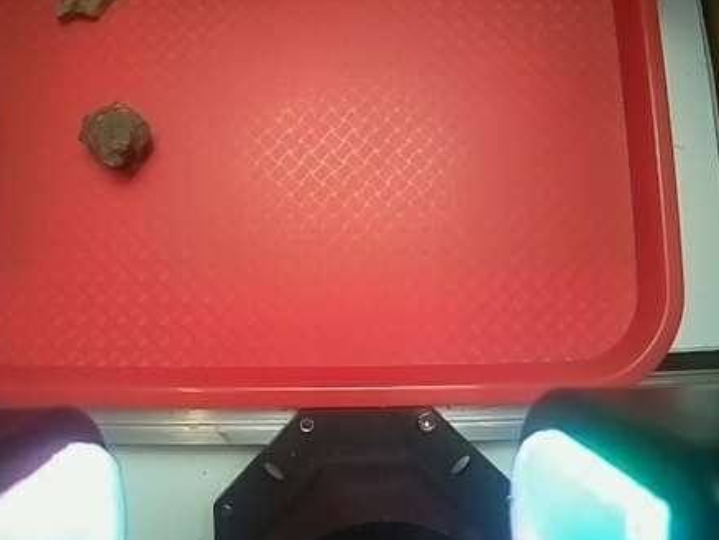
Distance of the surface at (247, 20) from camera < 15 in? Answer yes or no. Yes.
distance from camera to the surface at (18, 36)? 10.9 in.
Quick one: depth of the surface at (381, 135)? 11.5 in.
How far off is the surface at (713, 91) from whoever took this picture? 12.3 in.
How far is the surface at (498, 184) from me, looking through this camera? 11.7 in.
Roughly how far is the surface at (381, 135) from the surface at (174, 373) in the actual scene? 6.6 in.
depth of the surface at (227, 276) 11.1 in.
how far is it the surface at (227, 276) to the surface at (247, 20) 5.6 in.
